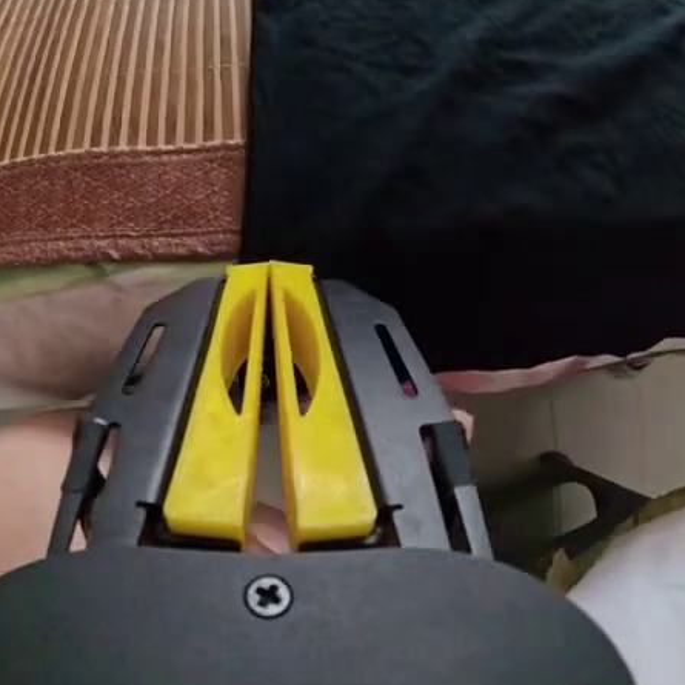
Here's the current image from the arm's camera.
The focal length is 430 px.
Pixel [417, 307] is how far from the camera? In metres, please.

Estimated at 0.272 metres.

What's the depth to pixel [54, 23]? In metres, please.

Roughly 0.233 metres.

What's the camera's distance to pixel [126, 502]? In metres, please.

It's 0.063 metres away.

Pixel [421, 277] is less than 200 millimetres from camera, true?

No.

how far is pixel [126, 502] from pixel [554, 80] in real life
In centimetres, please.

I'd say 35.8 centimetres.

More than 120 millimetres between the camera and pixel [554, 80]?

Yes.

